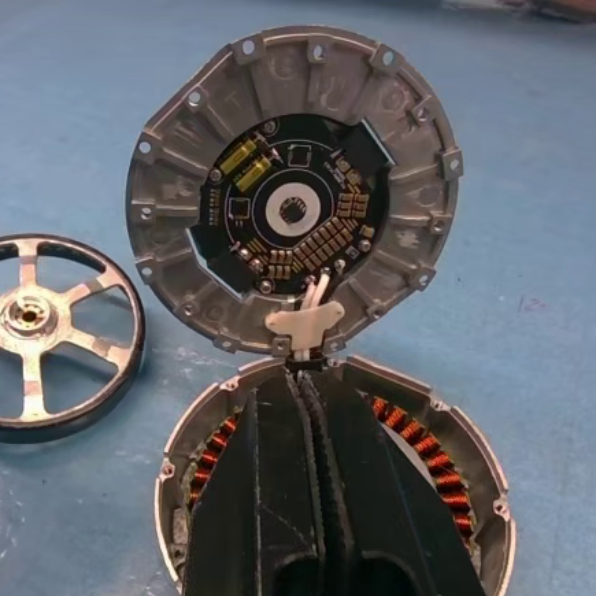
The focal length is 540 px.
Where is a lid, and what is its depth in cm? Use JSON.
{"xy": [292, 181], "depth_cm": 15.0}
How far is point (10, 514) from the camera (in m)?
0.189
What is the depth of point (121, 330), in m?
0.231
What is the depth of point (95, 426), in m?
0.210
